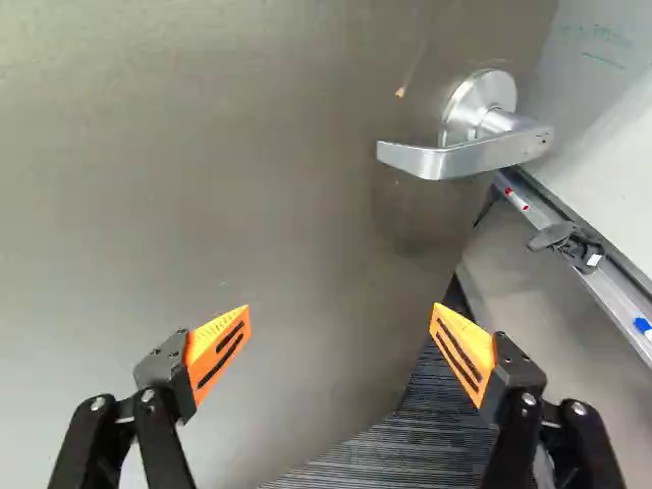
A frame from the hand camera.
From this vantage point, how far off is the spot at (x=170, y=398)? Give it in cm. 10.6 centimetres
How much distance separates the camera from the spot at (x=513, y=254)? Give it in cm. 99.8 centimetres
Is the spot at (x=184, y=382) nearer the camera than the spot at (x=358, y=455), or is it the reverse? The spot at (x=184, y=382)
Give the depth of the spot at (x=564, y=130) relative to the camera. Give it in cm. 63.4 centimetres
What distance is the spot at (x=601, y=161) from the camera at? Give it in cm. 54.1 centimetres
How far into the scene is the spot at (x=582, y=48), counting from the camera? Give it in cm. 58.0 centimetres
